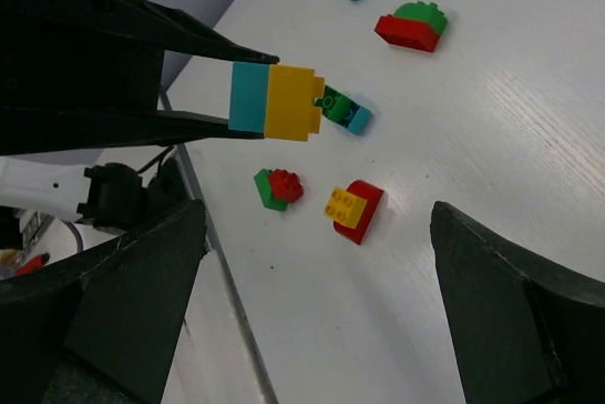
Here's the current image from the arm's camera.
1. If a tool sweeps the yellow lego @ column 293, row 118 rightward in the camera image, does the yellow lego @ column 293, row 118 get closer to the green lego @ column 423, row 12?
Yes
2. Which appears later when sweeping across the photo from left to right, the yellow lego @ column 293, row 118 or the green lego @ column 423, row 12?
The green lego
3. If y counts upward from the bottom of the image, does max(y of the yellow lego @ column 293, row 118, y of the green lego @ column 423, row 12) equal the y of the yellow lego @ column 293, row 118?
No
